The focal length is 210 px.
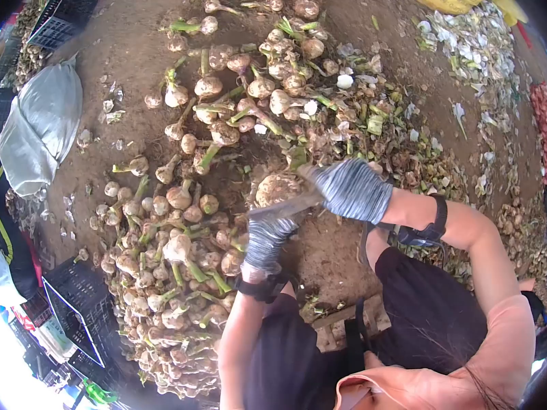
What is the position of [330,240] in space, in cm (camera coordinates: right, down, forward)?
(15.4, 9.7, 54.9)

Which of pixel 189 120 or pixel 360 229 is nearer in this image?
pixel 189 120

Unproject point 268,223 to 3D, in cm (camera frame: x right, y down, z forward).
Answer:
(-0.7, 2.8, 30.6)

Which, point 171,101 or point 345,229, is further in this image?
point 345,229

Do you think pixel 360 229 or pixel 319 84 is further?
pixel 360 229

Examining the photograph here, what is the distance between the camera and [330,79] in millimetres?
447

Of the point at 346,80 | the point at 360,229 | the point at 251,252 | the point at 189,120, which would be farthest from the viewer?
the point at 360,229

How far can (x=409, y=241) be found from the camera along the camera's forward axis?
11.60 inches

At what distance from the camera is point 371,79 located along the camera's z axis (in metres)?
0.409

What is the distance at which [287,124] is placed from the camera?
47.4cm

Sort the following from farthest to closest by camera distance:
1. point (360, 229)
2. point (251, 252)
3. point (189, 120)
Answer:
1. point (360, 229)
2. point (189, 120)
3. point (251, 252)

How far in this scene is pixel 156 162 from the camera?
52.2cm

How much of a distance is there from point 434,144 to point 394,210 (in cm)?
45.9

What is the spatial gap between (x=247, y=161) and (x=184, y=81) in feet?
0.966

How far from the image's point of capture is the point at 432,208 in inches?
9.49

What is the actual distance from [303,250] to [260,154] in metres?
0.277

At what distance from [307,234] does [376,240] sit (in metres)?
0.182

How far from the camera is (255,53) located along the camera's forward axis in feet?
1.402

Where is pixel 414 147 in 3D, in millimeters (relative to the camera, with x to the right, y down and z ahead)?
(375, -153, 451)

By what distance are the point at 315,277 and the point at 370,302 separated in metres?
0.217

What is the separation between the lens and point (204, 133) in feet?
1.635

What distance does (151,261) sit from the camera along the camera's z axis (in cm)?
43.9

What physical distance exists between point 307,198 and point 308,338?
0.232 metres
